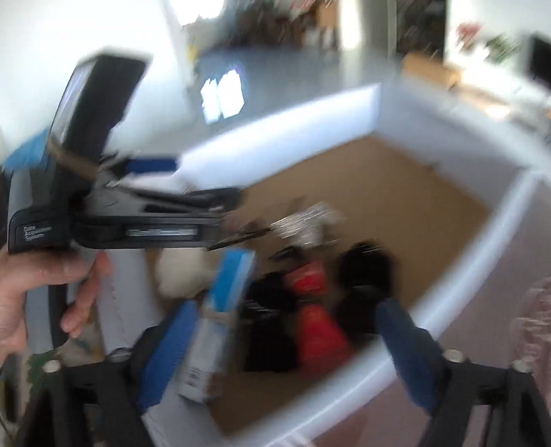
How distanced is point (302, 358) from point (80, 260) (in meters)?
0.18

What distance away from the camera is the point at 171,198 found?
120mm

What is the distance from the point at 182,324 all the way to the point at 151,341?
0.060 ft

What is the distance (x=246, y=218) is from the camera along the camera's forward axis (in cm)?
32.9

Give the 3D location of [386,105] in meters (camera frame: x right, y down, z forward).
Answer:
(0.195, -0.211, 0.405)

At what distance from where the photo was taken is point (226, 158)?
0.34m

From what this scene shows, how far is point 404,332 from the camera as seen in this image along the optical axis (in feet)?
0.27

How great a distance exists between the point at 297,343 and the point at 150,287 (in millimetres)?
173

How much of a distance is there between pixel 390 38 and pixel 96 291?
12.074ft

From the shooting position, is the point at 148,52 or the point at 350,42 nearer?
the point at 148,52

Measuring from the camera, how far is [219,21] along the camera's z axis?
3.38m

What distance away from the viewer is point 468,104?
1737 millimetres

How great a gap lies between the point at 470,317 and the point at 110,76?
325 millimetres

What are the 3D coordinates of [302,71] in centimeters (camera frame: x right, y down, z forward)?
(28.6, -168.4, 254.5)

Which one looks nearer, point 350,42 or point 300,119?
point 300,119

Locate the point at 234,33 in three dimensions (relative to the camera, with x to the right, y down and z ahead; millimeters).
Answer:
(-727, -3271, 3617)

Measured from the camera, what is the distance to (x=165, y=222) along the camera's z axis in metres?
0.11

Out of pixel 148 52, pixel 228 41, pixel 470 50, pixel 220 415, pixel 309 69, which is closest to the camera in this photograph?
pixel 220 415

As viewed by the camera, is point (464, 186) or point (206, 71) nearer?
point (464, 186)

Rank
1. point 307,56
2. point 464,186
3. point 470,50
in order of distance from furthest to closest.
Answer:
point 307,56
point 470,50
point 464,186

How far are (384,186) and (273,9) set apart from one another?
14.457 feet

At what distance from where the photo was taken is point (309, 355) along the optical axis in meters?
0.19

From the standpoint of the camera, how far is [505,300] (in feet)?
0.64
